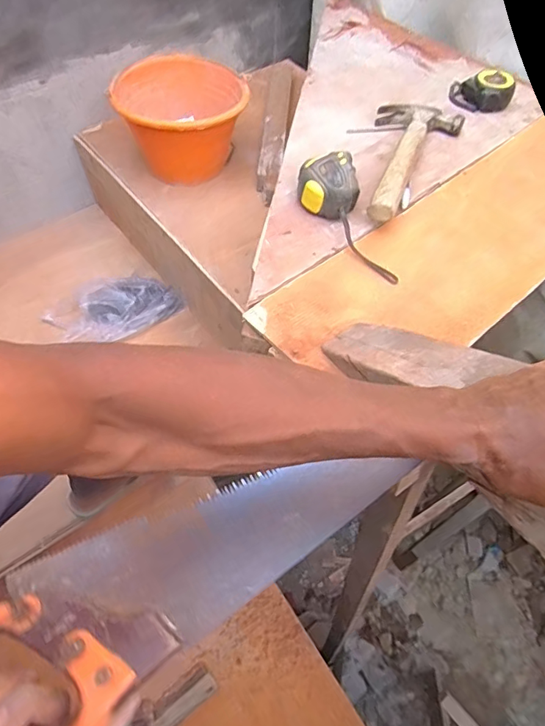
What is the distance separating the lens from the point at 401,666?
2.068 metres

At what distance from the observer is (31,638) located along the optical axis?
13.95 inches

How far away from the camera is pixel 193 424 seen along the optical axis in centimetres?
26.7

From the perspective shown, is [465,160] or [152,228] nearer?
[465,160]

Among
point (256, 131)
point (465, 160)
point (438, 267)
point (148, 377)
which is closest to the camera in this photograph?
point (148, 377)

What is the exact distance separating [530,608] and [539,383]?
2.430m

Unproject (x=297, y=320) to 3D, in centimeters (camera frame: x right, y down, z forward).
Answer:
(2.8, -4.8, 54.7)

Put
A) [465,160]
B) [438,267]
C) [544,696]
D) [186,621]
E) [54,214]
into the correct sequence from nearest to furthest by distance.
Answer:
1. [186,621]
2. [438,267]
3. [465,160]
4. [54,214]
5. [544,696]

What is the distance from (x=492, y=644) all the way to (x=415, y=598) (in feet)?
1.131

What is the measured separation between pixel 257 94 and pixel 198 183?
0.307 meters

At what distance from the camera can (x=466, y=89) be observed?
2.545 feet

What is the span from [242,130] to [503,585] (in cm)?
221.8

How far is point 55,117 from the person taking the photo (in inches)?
38.65

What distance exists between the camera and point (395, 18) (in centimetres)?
97.6

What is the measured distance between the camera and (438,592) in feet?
7.378

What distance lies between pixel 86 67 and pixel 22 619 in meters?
1.000

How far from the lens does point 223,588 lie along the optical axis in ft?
1.261

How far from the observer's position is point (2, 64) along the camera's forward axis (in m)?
0.864

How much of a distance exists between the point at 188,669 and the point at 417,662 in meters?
1.385

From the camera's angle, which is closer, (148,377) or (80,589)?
(148,377)

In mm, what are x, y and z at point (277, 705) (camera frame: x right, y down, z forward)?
(13, 801, 1144)

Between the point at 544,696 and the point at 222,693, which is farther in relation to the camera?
the point at 544,696

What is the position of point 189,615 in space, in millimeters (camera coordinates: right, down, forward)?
(-64, 194, 374)
